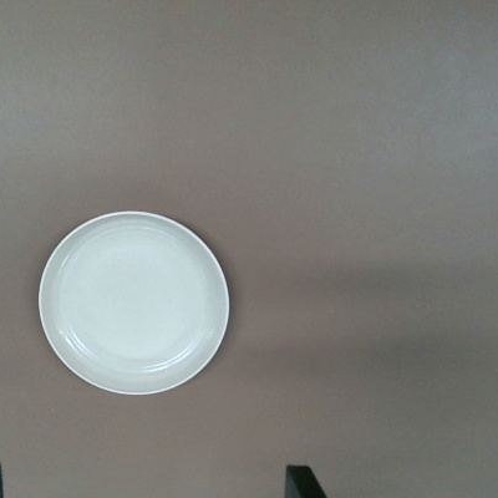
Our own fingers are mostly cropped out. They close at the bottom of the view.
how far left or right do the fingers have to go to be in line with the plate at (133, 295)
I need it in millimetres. Something like 36 mm to the left.
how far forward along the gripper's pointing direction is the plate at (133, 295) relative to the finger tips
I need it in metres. Estimated 0.365 m.
